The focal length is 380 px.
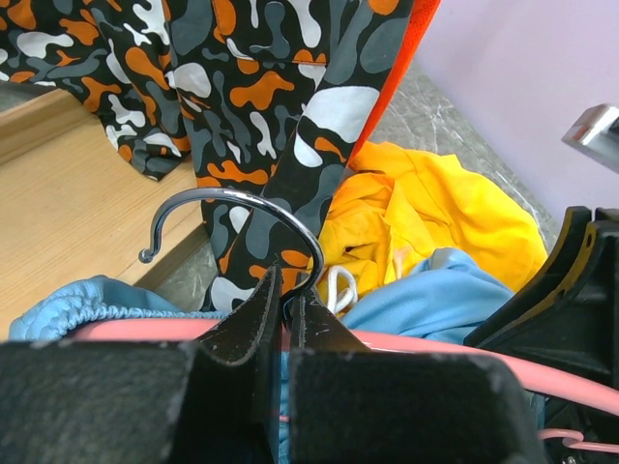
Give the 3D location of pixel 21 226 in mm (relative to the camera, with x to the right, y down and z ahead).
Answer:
(-283, -8, 369)

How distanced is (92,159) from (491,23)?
0.726 metres

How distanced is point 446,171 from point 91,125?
1.419ft

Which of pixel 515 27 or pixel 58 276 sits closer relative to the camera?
pixel 58 276

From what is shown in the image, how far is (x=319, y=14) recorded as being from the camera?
0.720 ft

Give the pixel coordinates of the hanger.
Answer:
(440, 350)

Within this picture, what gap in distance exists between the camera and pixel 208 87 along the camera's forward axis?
0.301 meters

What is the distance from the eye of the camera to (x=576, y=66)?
609 millimetres

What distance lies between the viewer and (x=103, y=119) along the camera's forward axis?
18.33 inches

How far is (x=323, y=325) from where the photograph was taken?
0.090 meters

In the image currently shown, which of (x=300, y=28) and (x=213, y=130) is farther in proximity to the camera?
(x=213, y=130)

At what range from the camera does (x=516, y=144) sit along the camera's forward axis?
2.361 feet

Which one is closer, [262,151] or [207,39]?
[207,39]

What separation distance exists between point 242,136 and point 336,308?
6.44 inches

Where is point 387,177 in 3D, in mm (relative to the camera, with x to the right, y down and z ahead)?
(86, -62, 411)

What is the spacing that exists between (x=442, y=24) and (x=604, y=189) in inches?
18.08

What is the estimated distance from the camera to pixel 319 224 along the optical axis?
0.723ft

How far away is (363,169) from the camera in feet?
1.413
